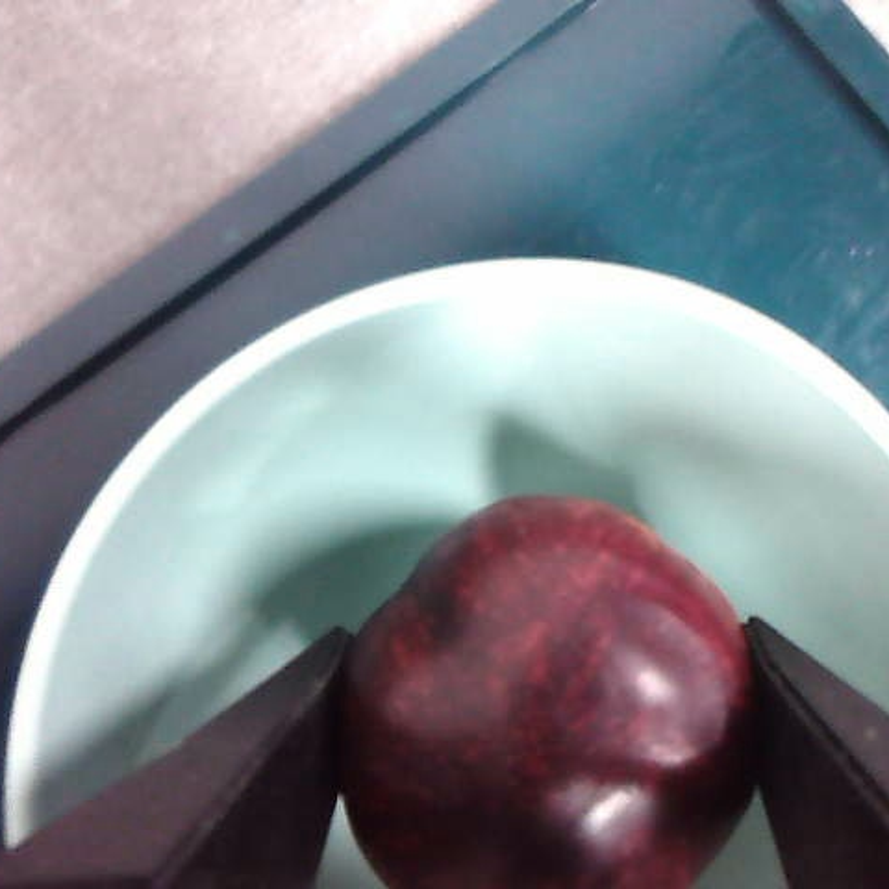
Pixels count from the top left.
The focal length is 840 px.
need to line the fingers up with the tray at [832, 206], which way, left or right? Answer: right
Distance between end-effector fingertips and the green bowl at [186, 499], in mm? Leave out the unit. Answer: 55
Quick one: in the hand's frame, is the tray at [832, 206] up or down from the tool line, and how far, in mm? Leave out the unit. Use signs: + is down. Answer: -56
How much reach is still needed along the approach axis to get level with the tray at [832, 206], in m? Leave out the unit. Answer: 0.079
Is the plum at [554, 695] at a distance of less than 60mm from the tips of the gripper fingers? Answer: Yes
